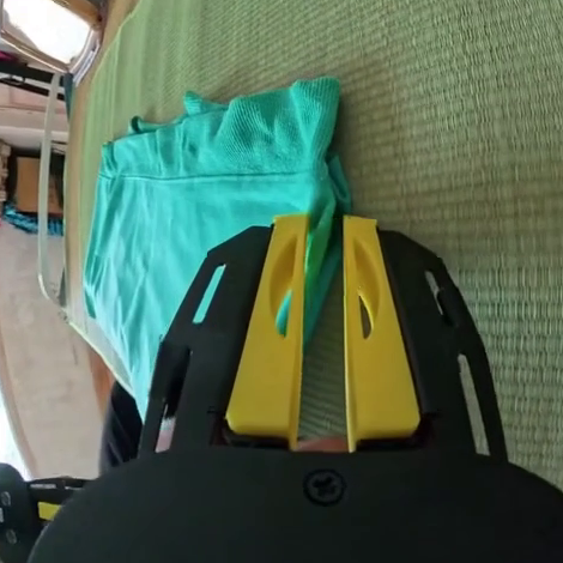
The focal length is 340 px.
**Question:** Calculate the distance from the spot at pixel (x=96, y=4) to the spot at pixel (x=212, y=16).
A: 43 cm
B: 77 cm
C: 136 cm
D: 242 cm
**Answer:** B

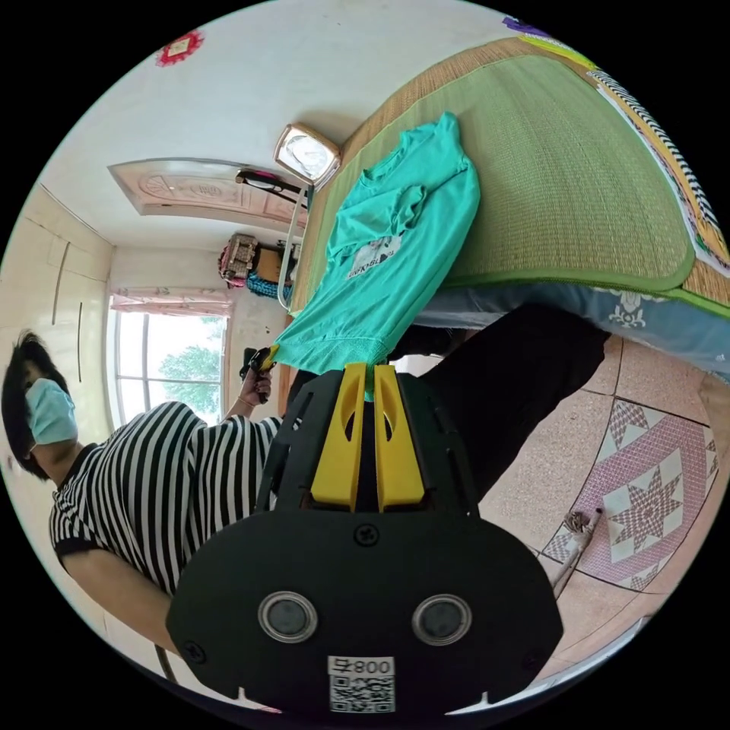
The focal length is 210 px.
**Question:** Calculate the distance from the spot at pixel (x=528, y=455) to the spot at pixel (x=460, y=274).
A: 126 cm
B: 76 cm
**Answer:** B

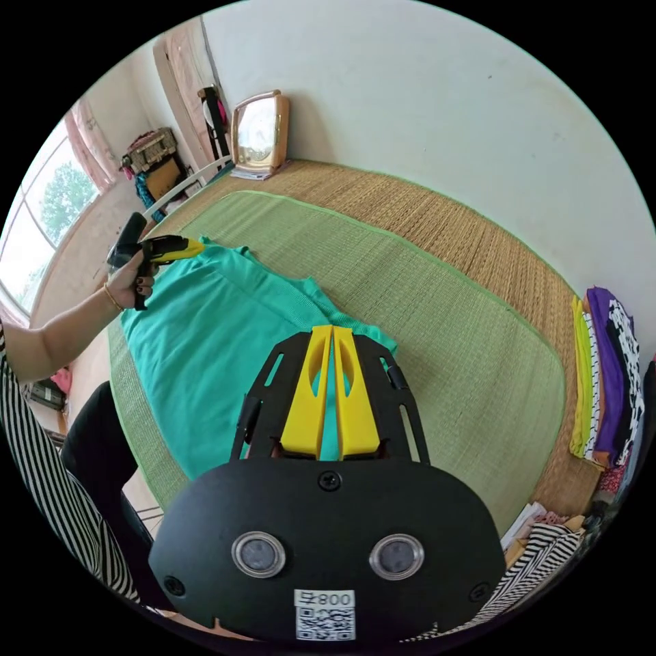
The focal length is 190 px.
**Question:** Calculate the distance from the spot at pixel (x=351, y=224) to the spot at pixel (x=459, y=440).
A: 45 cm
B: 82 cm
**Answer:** A

